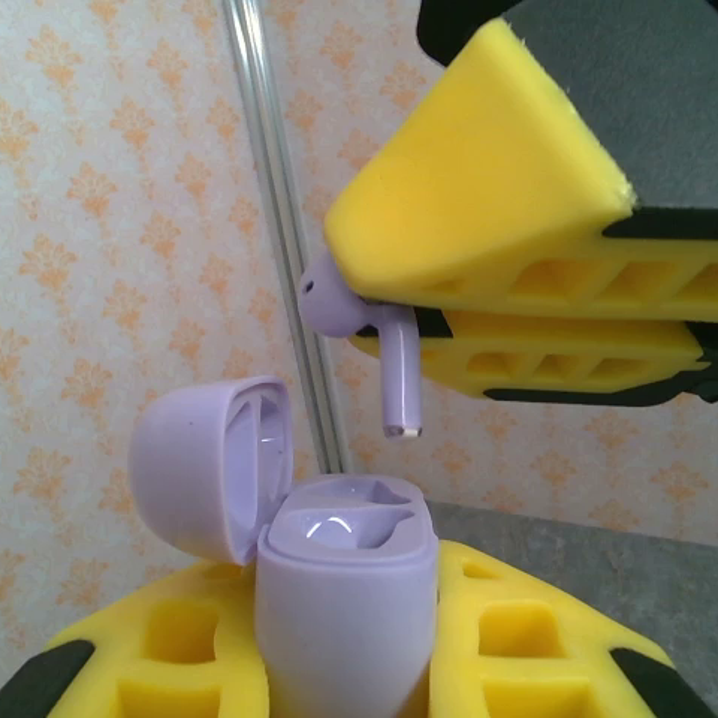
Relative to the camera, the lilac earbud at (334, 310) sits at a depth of 91 mm.
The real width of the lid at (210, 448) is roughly 20 mm.
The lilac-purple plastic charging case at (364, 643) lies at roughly 57 mm from the camera.
